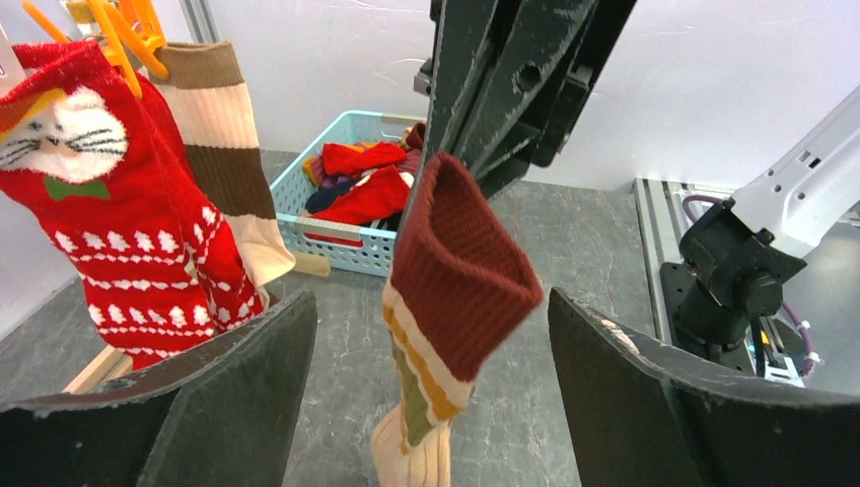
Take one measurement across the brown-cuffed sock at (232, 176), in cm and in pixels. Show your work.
Physical size ≈ 19.3 cm
Edge pixels: (185, 44), (270, 281)
Apparent size = √((270 − 185)² + (281 − 44)²) = 252 px
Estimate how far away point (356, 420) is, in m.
0.410
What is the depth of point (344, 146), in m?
0.644
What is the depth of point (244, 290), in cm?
33.5
